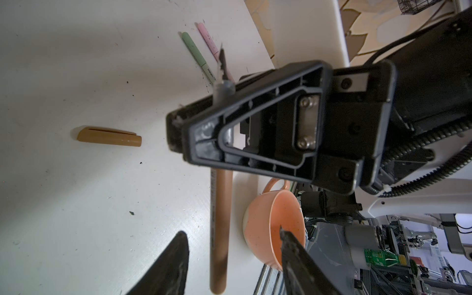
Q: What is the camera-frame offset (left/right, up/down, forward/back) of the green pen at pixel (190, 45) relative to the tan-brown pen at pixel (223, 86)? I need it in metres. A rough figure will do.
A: 0.08 m left / 0.15 m up / 0.23 m forward.
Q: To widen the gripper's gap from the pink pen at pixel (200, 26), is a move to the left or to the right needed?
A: Right.
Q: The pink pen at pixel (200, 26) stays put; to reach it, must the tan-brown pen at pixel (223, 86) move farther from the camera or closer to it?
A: Farther.
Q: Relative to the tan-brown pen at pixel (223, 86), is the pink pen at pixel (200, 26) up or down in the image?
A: Up.
